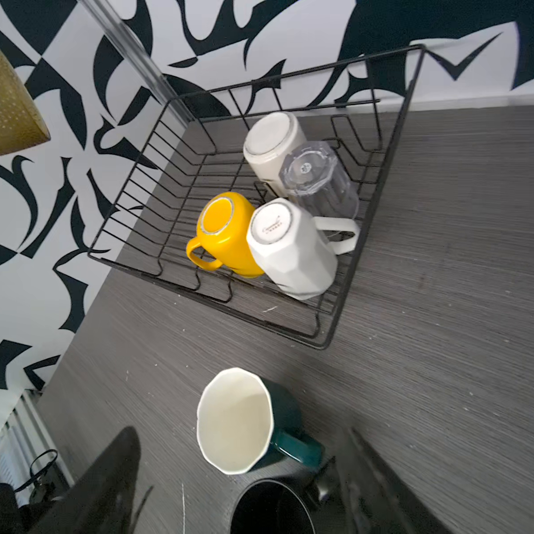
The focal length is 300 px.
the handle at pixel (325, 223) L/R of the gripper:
Right.
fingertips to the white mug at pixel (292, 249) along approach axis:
206mm.
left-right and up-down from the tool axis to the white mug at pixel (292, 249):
46mm right, 26mm down.
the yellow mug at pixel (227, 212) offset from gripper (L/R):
21mm left.
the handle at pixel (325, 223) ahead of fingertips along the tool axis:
238mm.
